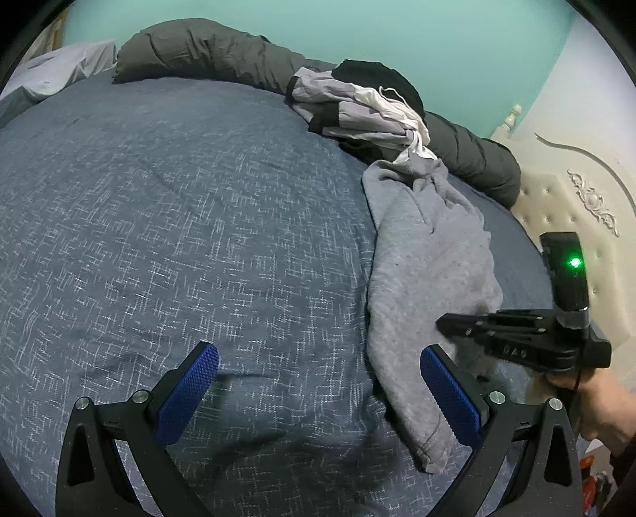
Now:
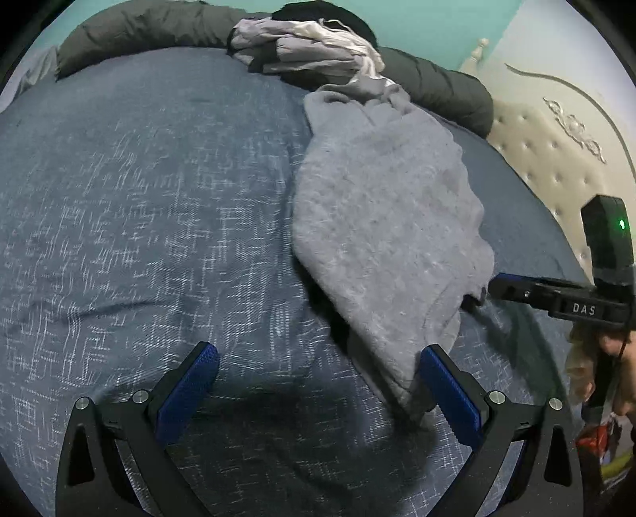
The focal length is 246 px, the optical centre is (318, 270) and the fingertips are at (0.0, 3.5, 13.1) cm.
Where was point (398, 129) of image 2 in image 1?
[445, 231]
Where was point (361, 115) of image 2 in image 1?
[414, 207]
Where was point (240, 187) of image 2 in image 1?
[324, 279]
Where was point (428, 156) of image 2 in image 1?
[466, 260]
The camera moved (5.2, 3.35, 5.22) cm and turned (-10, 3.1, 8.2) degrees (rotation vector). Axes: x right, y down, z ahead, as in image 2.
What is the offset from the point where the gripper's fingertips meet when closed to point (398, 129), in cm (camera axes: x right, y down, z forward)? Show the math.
Same point in image 1: (445, 231)
Lens distortion: too large to triangulate
Depth ~ 23.8 cm
Right of the camera ~ 9.2 cm
Down from the camera ~ -16.1 cm
From the fingertips = (right, down, depth) - fingertips = (9.2, -16.1, 23.8) - (0.0, 3.5, 13.1) = (9.2, -19.6, 10.7) cm
Between the fingers? no
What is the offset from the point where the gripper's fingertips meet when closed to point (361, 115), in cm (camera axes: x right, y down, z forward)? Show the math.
Same point in image 1: (414, 207)
Lens distortion: too large to triangulate
Depth ~ 25.4 cm
Right of the camera ~ 5.3 cm
Down from the camera ~ -18.8 cm
From the fingertips = (right, down, depth) - fingertips = (5.3, -18.8, 25.4) - (0.0, 3.5, 13.1) = (5.3, -22.3, 12.3) cm
Between the fingers? no
